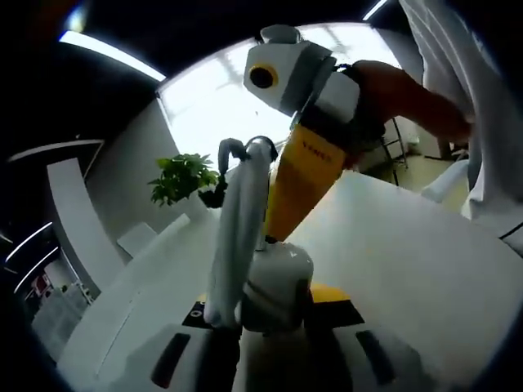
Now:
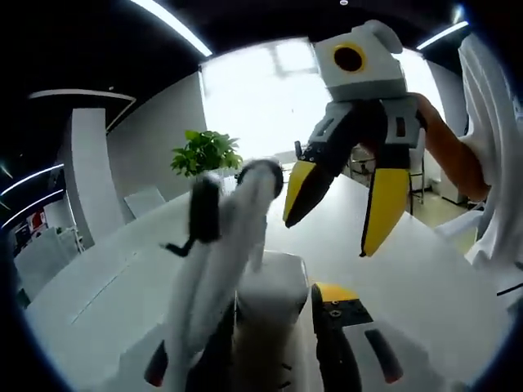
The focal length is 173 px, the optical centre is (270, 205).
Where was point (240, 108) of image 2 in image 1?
[205, 123]
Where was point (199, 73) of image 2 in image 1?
[158, 99]
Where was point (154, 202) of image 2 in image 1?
[147, 237]
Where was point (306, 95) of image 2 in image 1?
hidden
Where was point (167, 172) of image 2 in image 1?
[150, 206]
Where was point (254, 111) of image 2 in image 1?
[220, 123]
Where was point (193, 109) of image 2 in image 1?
[160, 137]
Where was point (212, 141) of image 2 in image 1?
[185, 164]
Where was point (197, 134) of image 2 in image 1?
[168, 161]
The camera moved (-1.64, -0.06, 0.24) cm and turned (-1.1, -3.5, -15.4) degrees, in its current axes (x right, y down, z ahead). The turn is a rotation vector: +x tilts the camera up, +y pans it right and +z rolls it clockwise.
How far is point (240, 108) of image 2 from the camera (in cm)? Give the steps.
In image 1: (205, 123)
Lens distortion: too large to triangulate
Estimated depth ≈ 202.5 cm
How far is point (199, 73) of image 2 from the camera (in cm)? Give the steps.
In image 1: (158, 99)
Lens distortion: too large to triangulate
Estimated depth ≈ 184.5 cm
